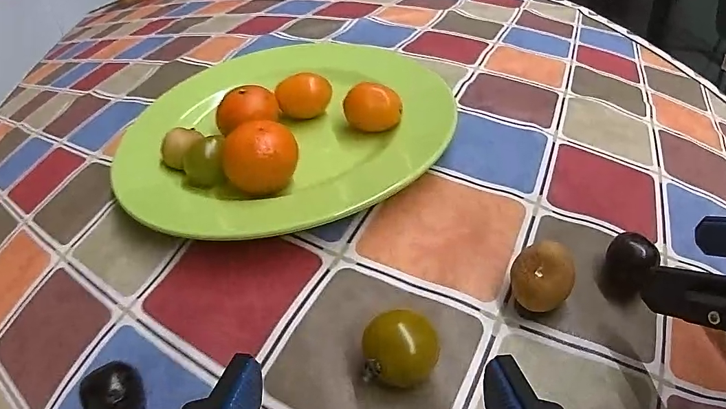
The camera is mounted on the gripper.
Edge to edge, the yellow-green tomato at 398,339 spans 2.6 cm.
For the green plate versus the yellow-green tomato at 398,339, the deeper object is the green plate.
